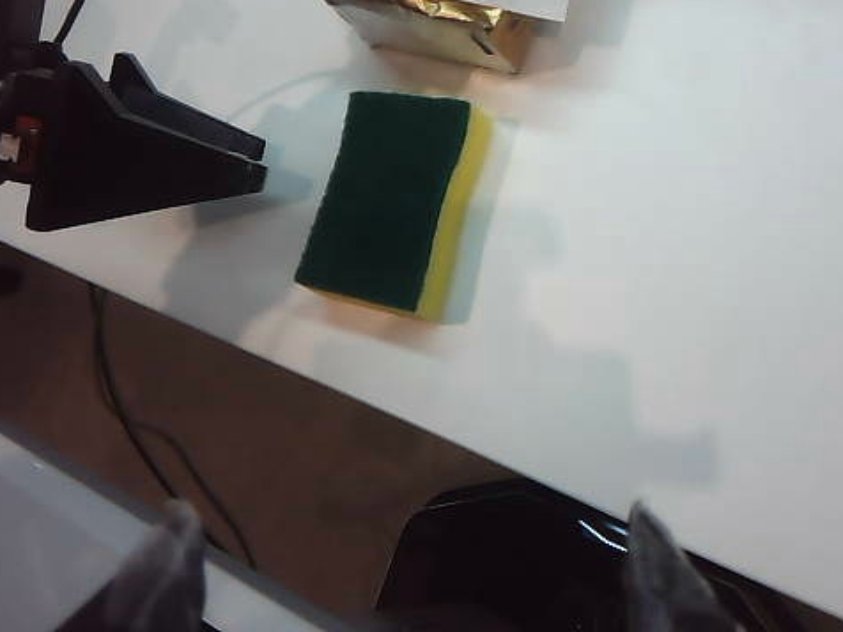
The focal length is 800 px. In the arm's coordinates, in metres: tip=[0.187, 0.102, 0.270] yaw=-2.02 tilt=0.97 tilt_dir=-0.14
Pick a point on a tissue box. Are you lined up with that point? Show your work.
Tissue box: pixel (477, 34)
Spot straight below the gripper: (739, 514)
Gap right in the picture ≈ -0.092 m
Gap up in the picture ≈ 0.202 m
Picture right, in the arm's axes = (cos(yaw), sin(yaw)) = (cos(-2.02), sin(-2.02)) = (-0.434, -0.901)
Picture up, in the arm's axes = (-sin(yaw), cos(yaw)) = (0.901, -0.434)
Move = gap right × picture right + gap up × picture up = -0.092 × (-0.434, -0.901) + 0.202 × (0.901, -0.434) = (0.222, -0.005) m
Goal = tip + move = (0.187, 0.102) + (0.222, -0.005) = (0.409, 0.097) m
Length of the move = √(0.222² + (-0.005)²) = 0.222 m
Lined up (within 0.02 m)? 0.222 ≥ 0.02, so no
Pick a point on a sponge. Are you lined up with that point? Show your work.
Sponge: pixel (383, 243)
Spot straight below the gripper: (739, 514)
Gap right in the picture ≈ -0.147 m
Gap up in the picture ≈ 0.113 m
Picture right, in the arm's axes = (cos(yaw), sin(yaw)) = (cos(-2.02), sin(-2.02)) = (-0.434, -0.901)
Picture up, in the arm's axes = (-sin(yaw), cos(yaw)) = (0.901, -0.434)
Move = gap right × picture right + gap up × picture up = -0.147 × (-0.434, -0.901) + 0.113 × (0.901, -0.434) = (0.166, 0.083) m
Goal = tip + move = (0.187, 0.102) + (0.166, 0.083) = (0.353, 0.185) m
Length of the move = √(0.166² + 0.083²) = 0.186 m
Lined up (within 0.02 m)? 0.186 ≥ 0.02, so no
